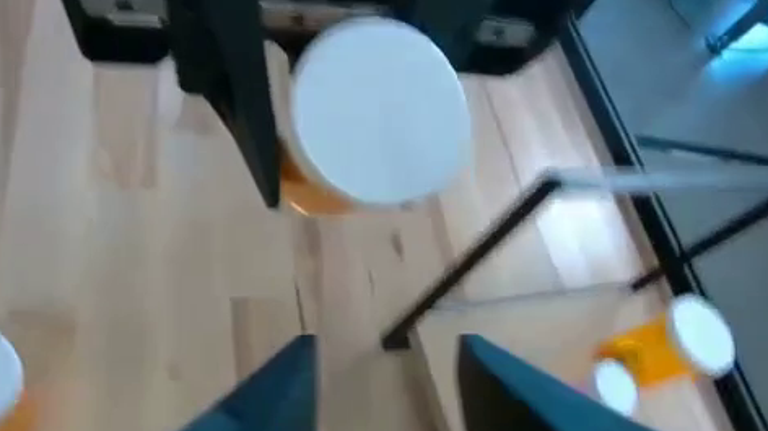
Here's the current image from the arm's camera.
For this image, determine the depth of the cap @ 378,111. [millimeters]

roughly 127mm

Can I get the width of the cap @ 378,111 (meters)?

roughly 0.04m

